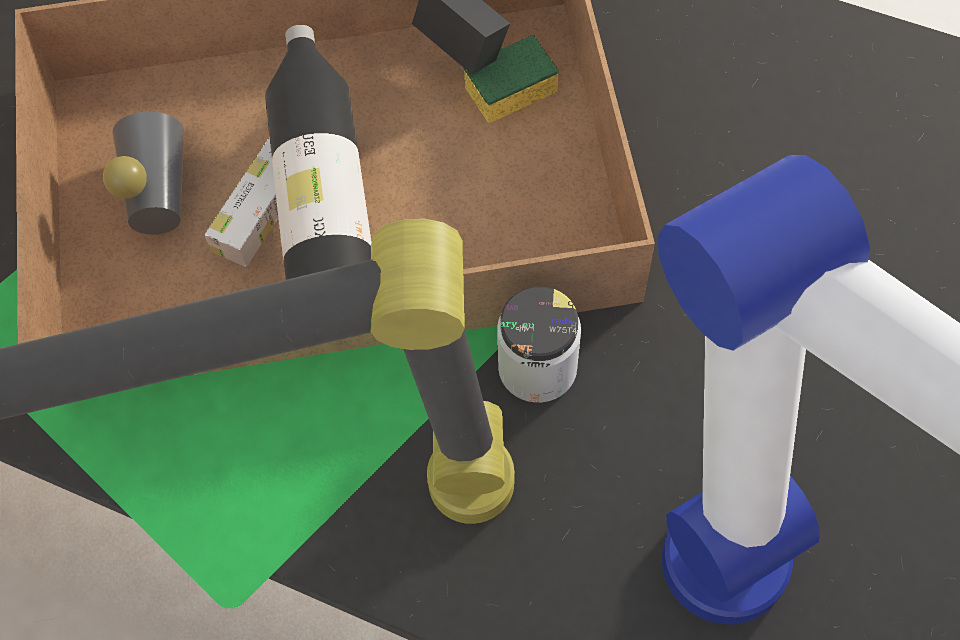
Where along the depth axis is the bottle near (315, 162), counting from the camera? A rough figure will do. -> 1.3 m
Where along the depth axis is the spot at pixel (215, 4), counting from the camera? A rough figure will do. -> 1.4 m
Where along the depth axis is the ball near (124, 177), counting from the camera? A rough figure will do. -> 1.3 m
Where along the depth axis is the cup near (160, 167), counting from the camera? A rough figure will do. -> 1.3 m
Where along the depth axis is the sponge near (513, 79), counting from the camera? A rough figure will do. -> 1.4 m
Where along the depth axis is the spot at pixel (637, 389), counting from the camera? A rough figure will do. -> 1.3 m
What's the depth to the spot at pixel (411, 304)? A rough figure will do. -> 0.8 m
